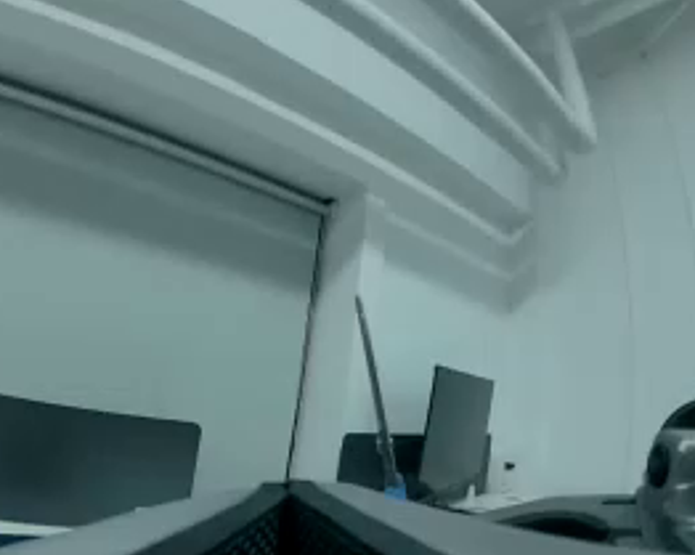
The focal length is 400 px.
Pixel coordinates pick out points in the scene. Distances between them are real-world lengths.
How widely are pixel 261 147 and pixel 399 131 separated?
0.527 metres

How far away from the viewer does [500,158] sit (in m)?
1.881

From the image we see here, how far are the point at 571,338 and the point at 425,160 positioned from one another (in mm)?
1053

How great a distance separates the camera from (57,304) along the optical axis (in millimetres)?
881

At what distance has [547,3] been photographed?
185.3cm

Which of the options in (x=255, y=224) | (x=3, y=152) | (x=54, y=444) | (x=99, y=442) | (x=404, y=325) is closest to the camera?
(x=54, y=444)

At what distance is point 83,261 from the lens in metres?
0.942

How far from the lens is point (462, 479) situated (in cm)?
123.6

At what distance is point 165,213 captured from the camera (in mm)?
1117

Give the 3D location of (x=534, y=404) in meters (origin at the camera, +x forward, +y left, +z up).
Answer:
(1.755, -0.879, -0.584)

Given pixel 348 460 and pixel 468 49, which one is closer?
pixel 348 460

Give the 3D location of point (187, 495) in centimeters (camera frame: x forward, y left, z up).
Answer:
(77.4, 34.9, -48.9)

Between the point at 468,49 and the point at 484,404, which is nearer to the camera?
the point at 484,404

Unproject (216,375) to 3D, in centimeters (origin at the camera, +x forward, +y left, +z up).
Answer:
(113.4, 39.1, -29.7)

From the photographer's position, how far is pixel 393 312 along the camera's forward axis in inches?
56.22

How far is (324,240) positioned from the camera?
57.65 inches

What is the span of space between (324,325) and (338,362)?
147 millimetres

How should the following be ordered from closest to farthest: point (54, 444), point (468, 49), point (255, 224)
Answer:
point (54, 444), point (255, 224), point (468, 49)

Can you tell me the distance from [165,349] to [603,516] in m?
1.108

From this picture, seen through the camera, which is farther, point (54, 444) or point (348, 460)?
point (348, 460)

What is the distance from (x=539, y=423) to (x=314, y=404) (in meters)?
1.129

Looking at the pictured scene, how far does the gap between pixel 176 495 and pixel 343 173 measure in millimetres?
1070

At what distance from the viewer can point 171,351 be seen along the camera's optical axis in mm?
1061
